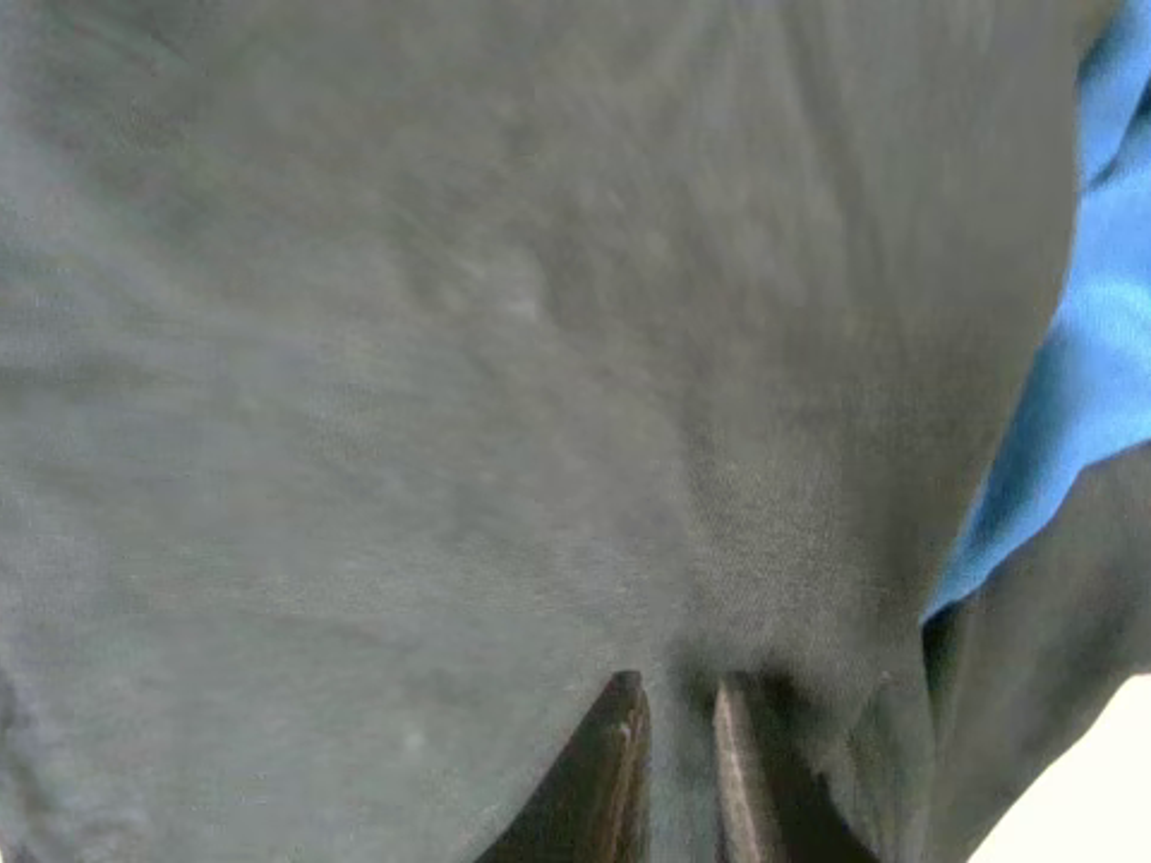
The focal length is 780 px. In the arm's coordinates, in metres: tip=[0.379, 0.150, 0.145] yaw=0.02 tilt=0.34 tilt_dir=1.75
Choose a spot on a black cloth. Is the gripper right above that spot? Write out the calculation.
Black cloth: at (483, 315)
Going straight down, the gripper lands at: (712, 499)
Offset right in the picture ~ -0.068 m
Offset up in the picture ~ 0.051 m
Picture right, in the arm's axes = (cos(yaw), sin(yaw)) = (cos(0.02), sin(0.02)) = (1.000, 0.020)
Picture up, in the arm's axes = (-sin(yaw), cos(yaw)) = (-0.020, 1.000)
Move = offset right * picture right + offset up * picture up = -0.068 * (1.000, 0.020) + 0.051 * (-0.020, 1.000) = (-0.069, 0.050) m
Target = tip + move = (0.379, 0.150) + (-0.069, 0.050) = (0.310, 0.200) m
Length of the move = sqrt((-0.069)**2 + 0.050**2) = 0.085 m
Lined up (within 0.02 m)? 0.085 >= 0.02, so no
